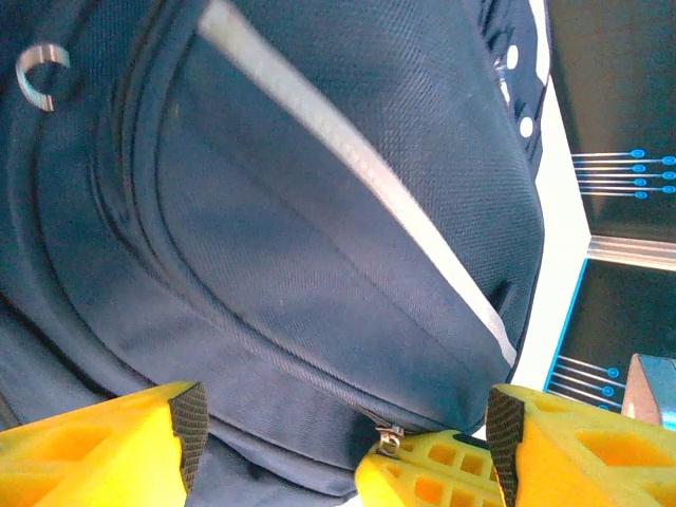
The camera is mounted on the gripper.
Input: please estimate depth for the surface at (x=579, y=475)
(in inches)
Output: The surface at (x=579, y=475) sits about 2.3 inches away.
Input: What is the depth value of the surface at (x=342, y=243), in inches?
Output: The camera is 5.4 inches from the surface at (x=342, y=243).
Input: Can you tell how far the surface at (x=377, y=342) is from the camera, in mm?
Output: Somewhere near 156 millimeters.
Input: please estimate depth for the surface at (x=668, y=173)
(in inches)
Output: Maybe 25.4 inches.
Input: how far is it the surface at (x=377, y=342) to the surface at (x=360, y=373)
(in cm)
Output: 1.3 centimeters or so.
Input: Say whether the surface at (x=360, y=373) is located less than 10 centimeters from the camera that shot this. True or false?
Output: False
